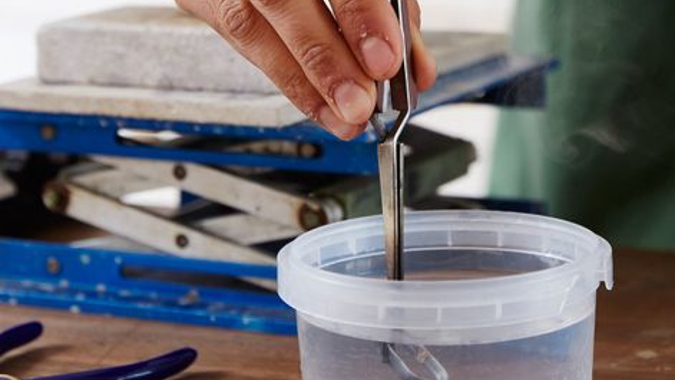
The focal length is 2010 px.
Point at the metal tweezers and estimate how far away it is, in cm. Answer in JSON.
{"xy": [391, 135], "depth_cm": 67.7}
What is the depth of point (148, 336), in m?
0.78
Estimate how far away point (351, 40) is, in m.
0.67
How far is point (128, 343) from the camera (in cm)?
77.0
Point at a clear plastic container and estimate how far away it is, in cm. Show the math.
Pixel: (447, 337)
Edges: (301, 343), (594, 326)
Apparent size = sqrt((594 - 301)^2 + (343 - 326)^2) = 293 px
Real size: about 9.5 cm
Depth = focal length * real size / apparent size = 2010 * 9.5 / 293 = 65.2 cm
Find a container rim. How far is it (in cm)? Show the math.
Pixel: (444, 293)
Edges: (278, 278), (611, 264)
Apparent size = sqrt((611 - 278)^2 + (278 - 264)^2) = 333 px
Real size: about 10.9 cm
Depth = focal length * real size / apparent size = 2010 * 10.9 / 333 = 65.8 cm
